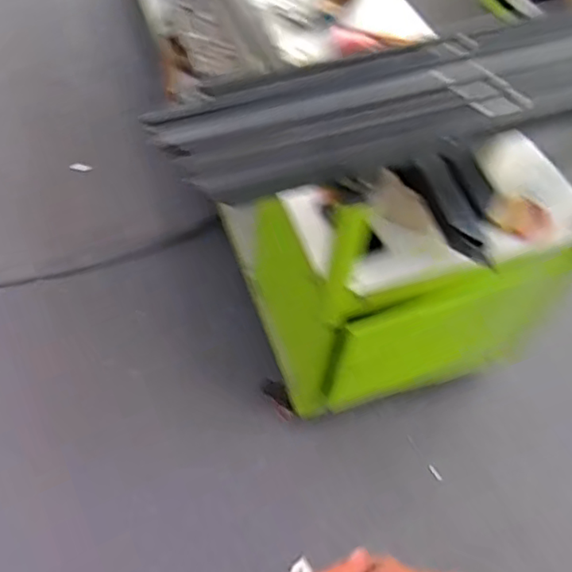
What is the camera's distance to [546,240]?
50.30 inches

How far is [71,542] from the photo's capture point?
1368mm

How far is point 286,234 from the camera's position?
125.6 centimetres

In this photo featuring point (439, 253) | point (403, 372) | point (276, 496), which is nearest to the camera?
point (439, 253)

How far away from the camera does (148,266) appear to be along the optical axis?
196.1 cm

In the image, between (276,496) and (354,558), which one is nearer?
(354,558)

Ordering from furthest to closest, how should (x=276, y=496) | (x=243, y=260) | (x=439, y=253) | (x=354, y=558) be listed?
(x=243, y=260) > (x=276, y=496) > (x=439, y=253) > (x=354, y=558)

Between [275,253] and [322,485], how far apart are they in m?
0.62

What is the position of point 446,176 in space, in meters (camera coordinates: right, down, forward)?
(0.287, -0.202, 1.148)

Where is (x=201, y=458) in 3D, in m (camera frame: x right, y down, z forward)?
(-0.212, 0.422, 1.498)

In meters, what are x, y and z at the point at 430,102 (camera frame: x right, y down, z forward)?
(0.240, -0.312, 1.052)

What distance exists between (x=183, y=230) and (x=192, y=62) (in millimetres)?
686

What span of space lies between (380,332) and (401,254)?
0.16 m

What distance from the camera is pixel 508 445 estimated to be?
62.30 inches

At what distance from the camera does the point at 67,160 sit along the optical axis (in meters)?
2.21

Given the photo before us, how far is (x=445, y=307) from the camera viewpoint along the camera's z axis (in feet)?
3.87

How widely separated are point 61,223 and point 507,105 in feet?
5.38

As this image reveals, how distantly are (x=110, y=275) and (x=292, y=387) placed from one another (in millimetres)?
809

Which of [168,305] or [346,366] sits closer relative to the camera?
[346,366]

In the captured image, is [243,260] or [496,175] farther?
[243,260]

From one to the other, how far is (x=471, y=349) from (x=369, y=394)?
0.794 ft

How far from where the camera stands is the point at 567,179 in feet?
4.42

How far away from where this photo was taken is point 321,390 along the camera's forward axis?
1.42 meters
